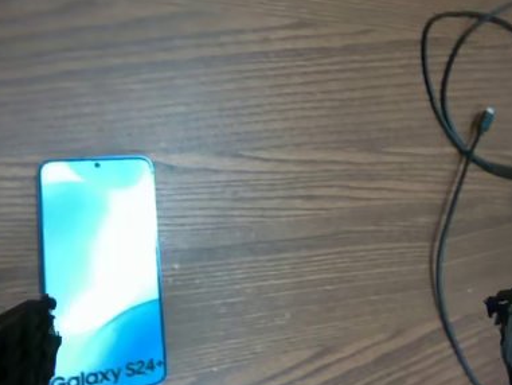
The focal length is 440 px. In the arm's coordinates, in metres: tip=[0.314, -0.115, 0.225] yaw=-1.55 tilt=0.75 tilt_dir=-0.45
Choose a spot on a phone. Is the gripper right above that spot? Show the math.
Phone: pixel (100, 265)
Going straight down, the gripper lands at: (133, 277)
Error right in the image ≈ -0.022 m
Error up in the image ≈ 0.007 m
Image right, in the arm's axes = (cos(yaw), sin(yaw)) = (cos(-1.55), sin(-1.55)) = (0.021, -1.000)
Image up, in the arm's axes = (-sin(yaw), cos(yaw)) = (1.000, 0.021)
Move = error right × image right + error up × image up = -0.022 × (0.021, -1.000) + 0.007 × (1.000, 0.021) = (0.007, 0.022) m
New position = tip + move = (0.314, -0.115) + (0.007, 0.022) = (0.321, -0.093) m
Distance to move = √(0.007² + 0.022²) = 0.023 m
Lined up (within 0.02 m)? 0.023 ≥ 0.02, so no
